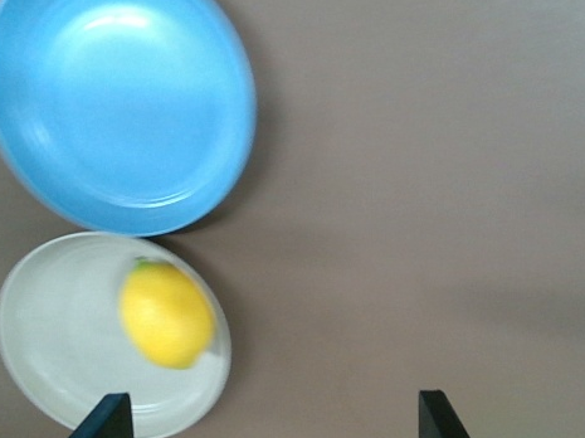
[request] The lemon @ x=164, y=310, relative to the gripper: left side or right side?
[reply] Left for the lemon @ x=164, y=310.
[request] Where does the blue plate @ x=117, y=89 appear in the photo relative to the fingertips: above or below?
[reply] In the photo, the blue plate @ x=117, y=89 is above the fingertips.
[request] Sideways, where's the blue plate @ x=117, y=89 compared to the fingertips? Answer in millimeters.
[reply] Roughly 128 mm left.
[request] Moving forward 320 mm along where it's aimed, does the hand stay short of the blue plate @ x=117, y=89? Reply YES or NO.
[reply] NO.
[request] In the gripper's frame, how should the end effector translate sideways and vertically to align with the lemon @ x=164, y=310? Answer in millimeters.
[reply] Shift 98 mm left and 33 mm down.
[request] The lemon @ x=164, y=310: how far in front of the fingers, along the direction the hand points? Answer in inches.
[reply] About 8.2 in, forward only.
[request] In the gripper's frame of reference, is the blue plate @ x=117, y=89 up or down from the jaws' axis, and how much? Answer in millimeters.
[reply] You'd move 133 mm up.
